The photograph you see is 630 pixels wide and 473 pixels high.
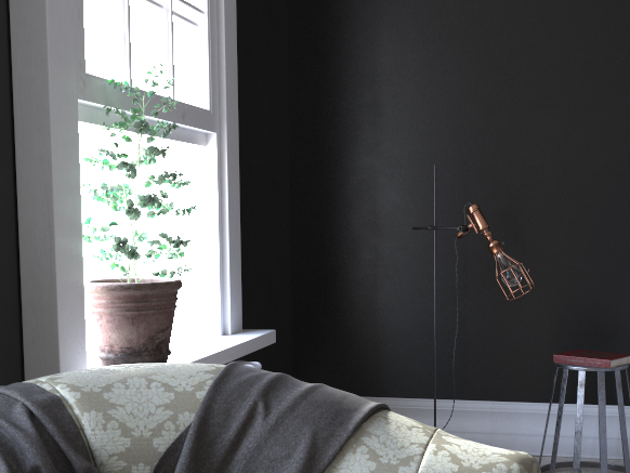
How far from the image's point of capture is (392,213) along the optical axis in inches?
242

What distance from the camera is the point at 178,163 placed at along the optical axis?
4849 millimetres

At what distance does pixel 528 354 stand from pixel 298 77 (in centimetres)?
230

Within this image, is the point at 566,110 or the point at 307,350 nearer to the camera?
the point at 566,110

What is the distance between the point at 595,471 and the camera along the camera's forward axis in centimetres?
549

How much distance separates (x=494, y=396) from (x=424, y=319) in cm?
65

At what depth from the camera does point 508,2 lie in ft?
19.5

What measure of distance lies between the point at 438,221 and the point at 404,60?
3.38 feet

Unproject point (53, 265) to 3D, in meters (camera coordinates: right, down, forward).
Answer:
(-0.86, 0.10, 3.15)

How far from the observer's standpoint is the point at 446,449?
6.94ft

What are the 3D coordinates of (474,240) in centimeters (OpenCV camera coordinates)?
(100, 3, 601)

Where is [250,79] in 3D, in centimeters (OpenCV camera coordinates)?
(-37, -89, 555)

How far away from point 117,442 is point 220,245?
9.00 ft

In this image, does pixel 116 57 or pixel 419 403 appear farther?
pixel 419 403

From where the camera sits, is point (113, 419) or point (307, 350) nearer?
point (113, 419)

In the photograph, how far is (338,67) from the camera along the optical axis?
6216 millimetres

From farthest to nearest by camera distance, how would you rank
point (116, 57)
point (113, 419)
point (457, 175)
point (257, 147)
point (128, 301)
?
point (457, 175) > point (257, 147) > point (116, 57) > point (128, 301) > point (113, 419)

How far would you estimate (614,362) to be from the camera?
16.8 feet

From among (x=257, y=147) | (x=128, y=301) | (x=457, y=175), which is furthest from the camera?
(x=457, y=175)

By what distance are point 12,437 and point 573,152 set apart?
181 inches

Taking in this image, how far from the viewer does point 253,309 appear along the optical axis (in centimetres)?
556

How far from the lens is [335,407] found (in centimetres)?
218

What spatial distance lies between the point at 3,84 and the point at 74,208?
452mm
